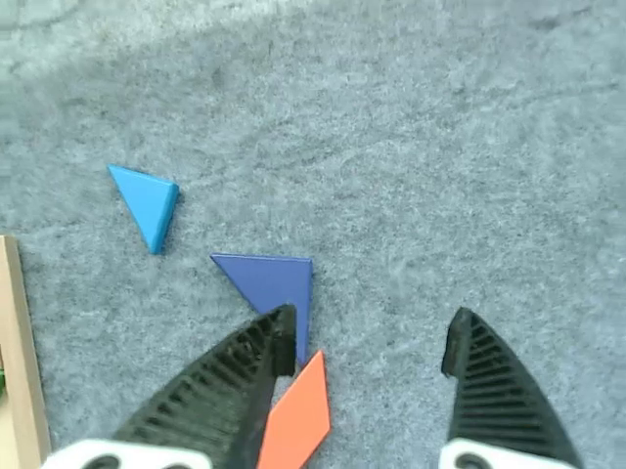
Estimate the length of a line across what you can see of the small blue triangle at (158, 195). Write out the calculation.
True span ≈ 2.4 cm
Endpoints: (129, 210), (177, 187)
Span in pixels = sqrt((177 - 129)^2 + (210 - 187)^2) = 53 px
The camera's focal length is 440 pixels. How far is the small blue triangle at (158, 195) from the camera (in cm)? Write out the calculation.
Depth = focal length * true span / span in pixels = 440 * 2.4 / 53 = 19.9 cm
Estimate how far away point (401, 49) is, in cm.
21.8
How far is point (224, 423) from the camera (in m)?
0.083
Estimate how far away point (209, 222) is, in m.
0.212
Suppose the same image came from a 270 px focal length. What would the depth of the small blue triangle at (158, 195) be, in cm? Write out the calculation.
Depth = focal length * true span / span in pixels = 270 * 2.4 / 53 = 12.2 cm
